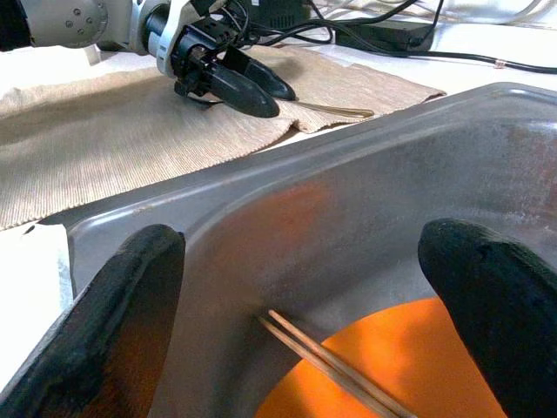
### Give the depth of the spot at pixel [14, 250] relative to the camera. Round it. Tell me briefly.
17 cm or so.

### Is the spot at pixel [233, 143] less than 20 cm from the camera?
no

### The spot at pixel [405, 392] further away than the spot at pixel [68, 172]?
no

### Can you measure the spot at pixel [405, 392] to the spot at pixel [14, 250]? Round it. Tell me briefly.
The distance is about 23 cm.

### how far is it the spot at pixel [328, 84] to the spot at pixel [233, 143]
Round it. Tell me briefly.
About 16 cm, straight-line.

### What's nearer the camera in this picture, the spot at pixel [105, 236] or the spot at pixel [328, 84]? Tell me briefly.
Going with the spot at pixel [105, 236].

